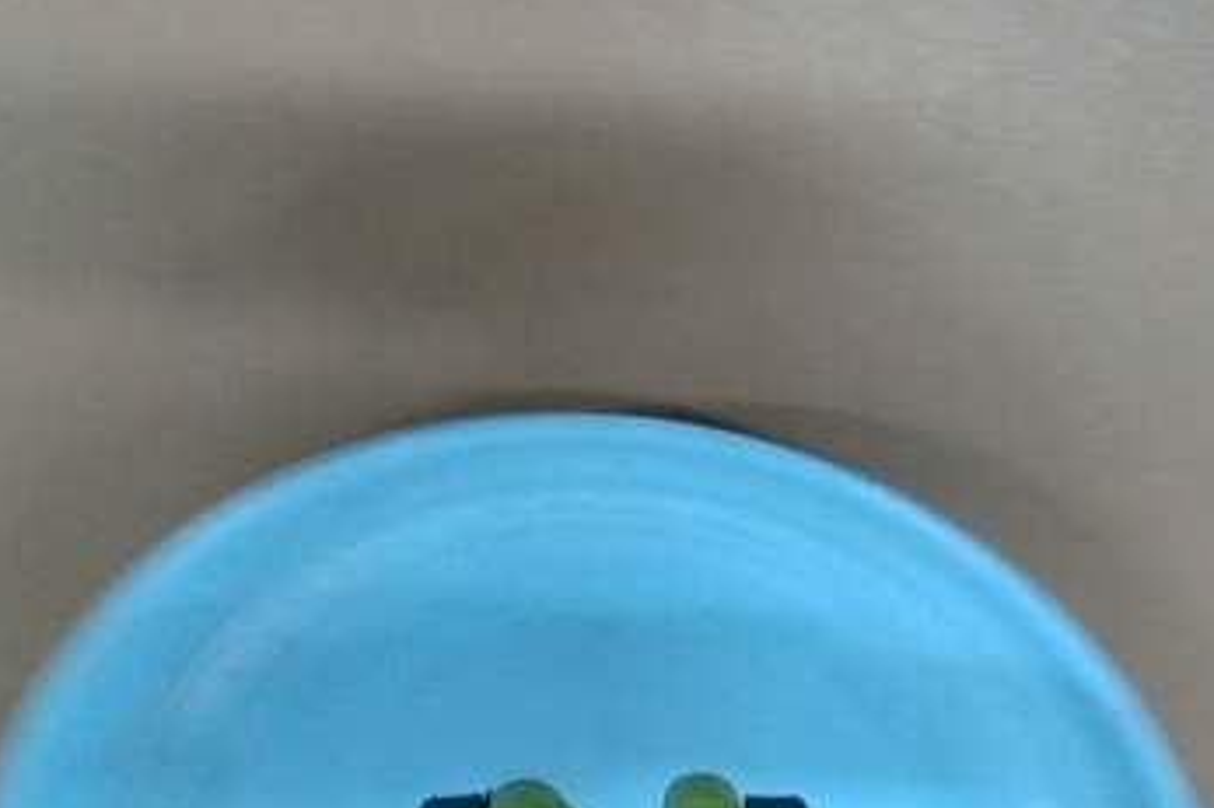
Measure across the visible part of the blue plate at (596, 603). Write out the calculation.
Real size ≈ 17.3 cm
Edges: (17, 718), (1151, 730)
Size in the image = √((1151 - 17)² + (730 - 718)²) = 1134 px
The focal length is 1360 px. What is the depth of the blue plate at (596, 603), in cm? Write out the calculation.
Depth = focal length × real size / size in the image = 1360 × 17.3 / 1134 = 20.7 cm
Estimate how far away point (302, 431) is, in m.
0.219
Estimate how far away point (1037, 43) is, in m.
0.203
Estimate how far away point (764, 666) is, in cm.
21.7
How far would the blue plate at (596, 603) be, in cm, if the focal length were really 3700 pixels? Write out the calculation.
Depth = focal length × real size / size in the image = 3700 × 17.3 / 1134 = 56.4 cm
